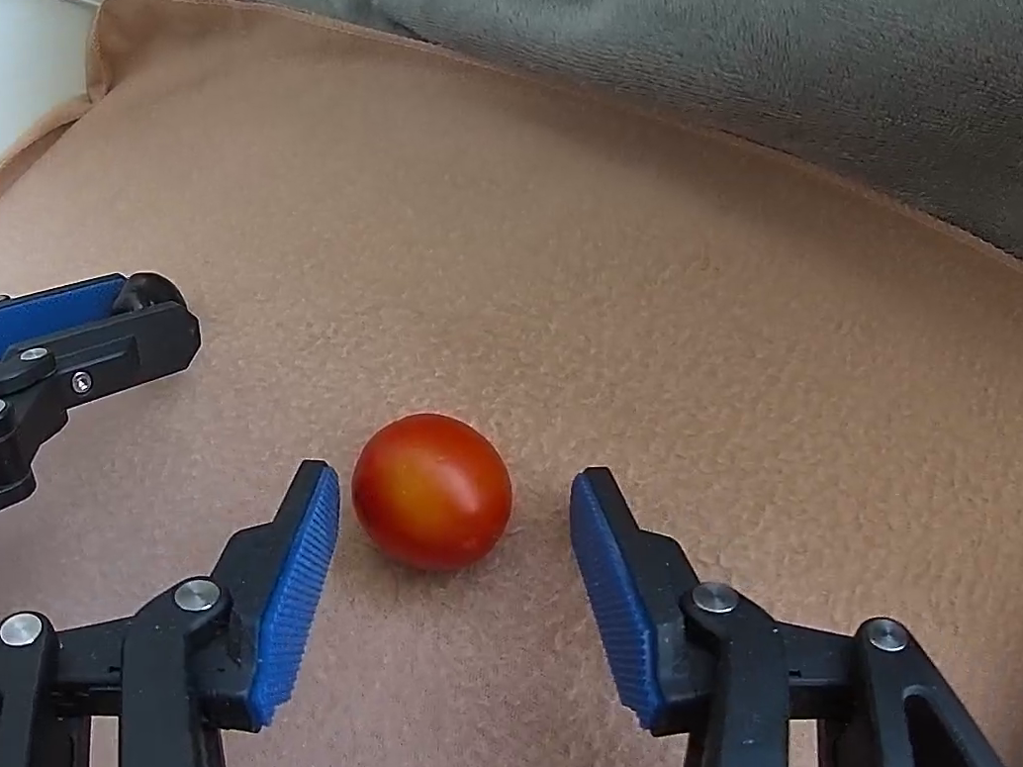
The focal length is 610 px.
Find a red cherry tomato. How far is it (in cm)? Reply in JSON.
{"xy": [430, 484], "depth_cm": 11.3}
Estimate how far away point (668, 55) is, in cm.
15.1
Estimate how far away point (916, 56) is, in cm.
9.8
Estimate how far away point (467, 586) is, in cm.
12.2
